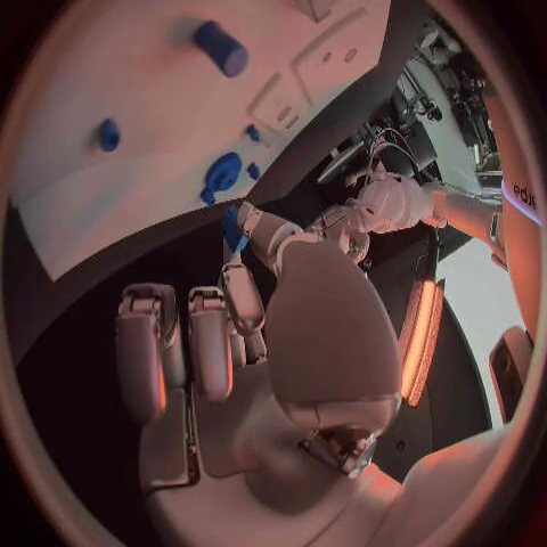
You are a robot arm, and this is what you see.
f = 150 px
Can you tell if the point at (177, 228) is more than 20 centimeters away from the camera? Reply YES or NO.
YES.
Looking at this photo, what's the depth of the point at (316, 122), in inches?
10.3 inches.
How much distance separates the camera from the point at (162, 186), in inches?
5.6 inches.
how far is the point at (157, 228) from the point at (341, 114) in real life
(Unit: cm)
44.8 centimeters.
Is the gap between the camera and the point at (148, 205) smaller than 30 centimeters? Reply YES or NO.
YES.
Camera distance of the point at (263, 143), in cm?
22.1 centimeters.
